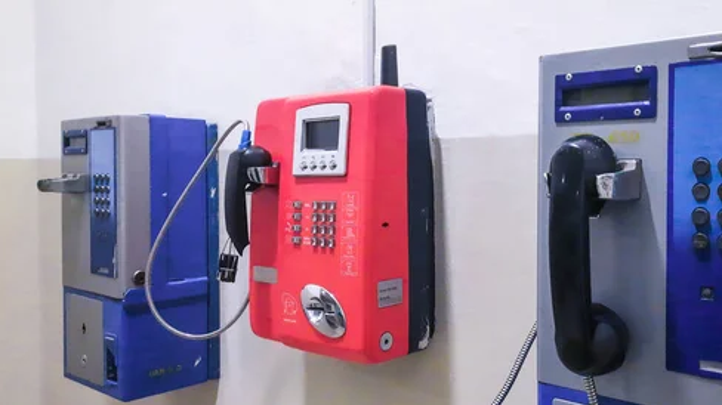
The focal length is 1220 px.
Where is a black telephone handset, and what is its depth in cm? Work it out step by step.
Pixel: (570, 259)
Opposite edges: (573, 138), (588, 374)
Size in the image = sqrt((588 - 573)^2 + (374 - 138)^2) = 236 px
True size: about 23.2 cm
Distance from the camera = focal length * true size / size in the image = 1220 * 23.2 / 236 = 119.9 cm
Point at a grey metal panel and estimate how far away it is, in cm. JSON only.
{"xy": [647, 246], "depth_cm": 120.3}
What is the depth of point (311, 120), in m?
1.52
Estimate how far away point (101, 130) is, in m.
1.81
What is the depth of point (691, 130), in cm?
115.8
